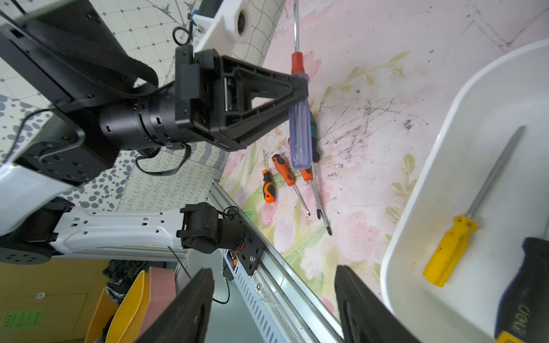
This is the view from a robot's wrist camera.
### Which side border of the image, left or right, has more space between it and the white storage box located at (445, 177)?
left

### From the wrist camera's view, if the gripper slides right, is it moving toward or away from the yellow-handled screwdriver located at (451, 249)?
toward

### Would taping a card over the right half of the image leave the white storage box located at (445, 177) mostly uncovered?
no

